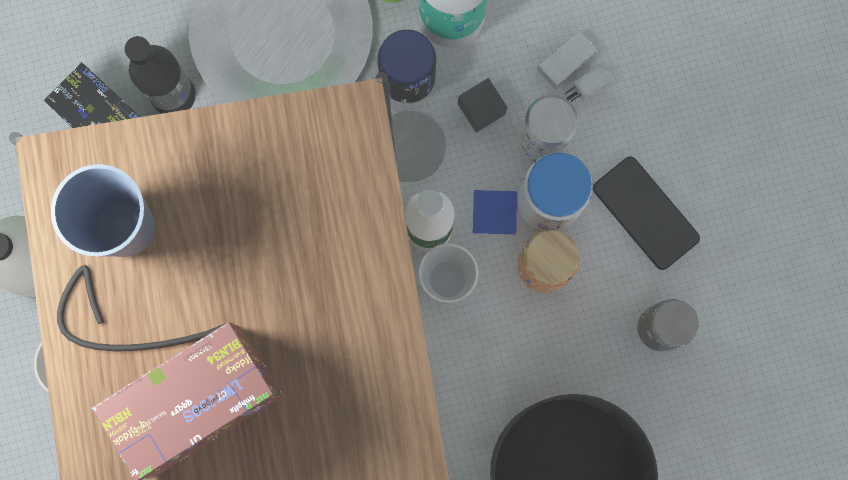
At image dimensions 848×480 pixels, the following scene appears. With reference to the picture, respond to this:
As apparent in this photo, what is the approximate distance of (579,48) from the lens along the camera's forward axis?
5.888ft

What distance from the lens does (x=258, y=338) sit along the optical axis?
3.713ft

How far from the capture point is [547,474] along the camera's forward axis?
1.746 m

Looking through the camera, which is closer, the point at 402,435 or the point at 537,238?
the point at 402,435

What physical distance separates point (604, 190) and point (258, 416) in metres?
0.791

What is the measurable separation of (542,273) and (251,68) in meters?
0.483

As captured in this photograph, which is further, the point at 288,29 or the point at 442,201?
the point at 288,29

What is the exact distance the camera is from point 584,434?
5.748ft

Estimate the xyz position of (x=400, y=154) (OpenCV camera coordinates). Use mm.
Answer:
(-31, -113, 1798)

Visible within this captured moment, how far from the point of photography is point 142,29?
1.823 m

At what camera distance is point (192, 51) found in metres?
1.796

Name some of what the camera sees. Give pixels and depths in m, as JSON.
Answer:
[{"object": "can", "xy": [548, 127], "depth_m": 1.682}, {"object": "jar", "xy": [408, 65], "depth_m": 1.705}]

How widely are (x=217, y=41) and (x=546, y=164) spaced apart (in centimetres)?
48.3

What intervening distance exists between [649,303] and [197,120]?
0.812 meters

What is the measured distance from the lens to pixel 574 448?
1.750m

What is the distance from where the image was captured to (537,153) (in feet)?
5.709

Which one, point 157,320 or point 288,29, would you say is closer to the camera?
point 157,320

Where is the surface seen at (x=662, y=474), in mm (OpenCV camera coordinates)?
(307, 302, 1750)
